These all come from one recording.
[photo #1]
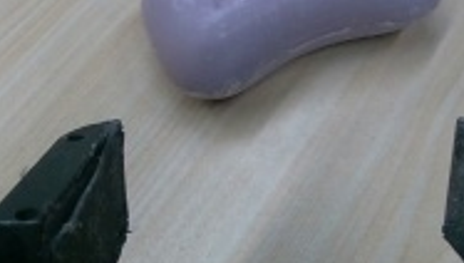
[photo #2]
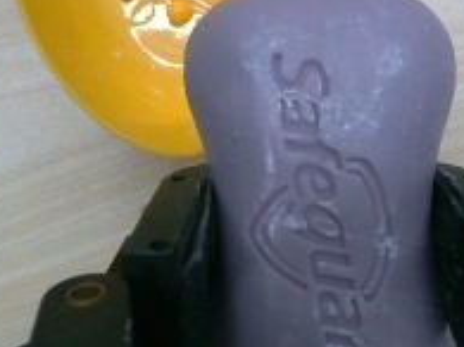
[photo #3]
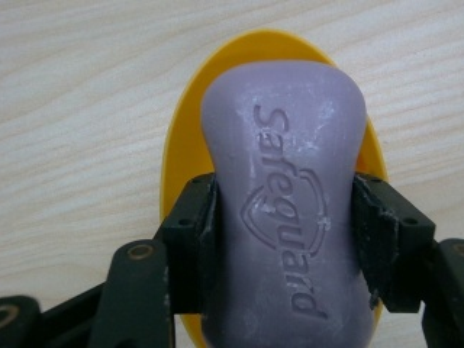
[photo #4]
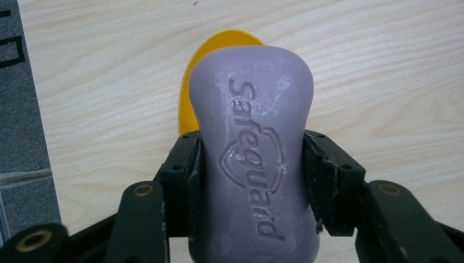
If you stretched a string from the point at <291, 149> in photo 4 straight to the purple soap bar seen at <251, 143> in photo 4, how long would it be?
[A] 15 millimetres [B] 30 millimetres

A

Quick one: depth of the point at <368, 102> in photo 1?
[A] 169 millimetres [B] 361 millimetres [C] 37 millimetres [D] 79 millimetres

A

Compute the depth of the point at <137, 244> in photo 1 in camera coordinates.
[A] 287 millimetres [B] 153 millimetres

B

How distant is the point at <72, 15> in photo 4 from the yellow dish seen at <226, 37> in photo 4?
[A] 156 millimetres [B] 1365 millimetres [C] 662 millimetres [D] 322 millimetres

A

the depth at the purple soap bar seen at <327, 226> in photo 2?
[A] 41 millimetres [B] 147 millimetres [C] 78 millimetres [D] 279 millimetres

C

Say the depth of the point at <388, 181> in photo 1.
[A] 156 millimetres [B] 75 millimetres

A

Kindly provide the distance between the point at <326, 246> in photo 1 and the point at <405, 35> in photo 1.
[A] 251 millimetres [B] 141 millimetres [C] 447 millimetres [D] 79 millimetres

D

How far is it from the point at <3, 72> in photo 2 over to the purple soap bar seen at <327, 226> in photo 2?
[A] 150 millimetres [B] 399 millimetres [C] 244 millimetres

A

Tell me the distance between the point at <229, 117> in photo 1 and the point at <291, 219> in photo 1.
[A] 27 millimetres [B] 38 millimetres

B

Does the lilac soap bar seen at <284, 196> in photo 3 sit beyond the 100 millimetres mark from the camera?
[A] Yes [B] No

B

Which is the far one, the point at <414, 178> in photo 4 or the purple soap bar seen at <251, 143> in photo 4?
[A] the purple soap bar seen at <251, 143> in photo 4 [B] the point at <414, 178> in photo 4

B

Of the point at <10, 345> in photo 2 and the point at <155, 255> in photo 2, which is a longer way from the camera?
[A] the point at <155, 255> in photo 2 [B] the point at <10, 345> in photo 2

B

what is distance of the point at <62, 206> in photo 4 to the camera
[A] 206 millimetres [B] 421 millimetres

A

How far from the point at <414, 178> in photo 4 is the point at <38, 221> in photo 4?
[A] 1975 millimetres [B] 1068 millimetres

B

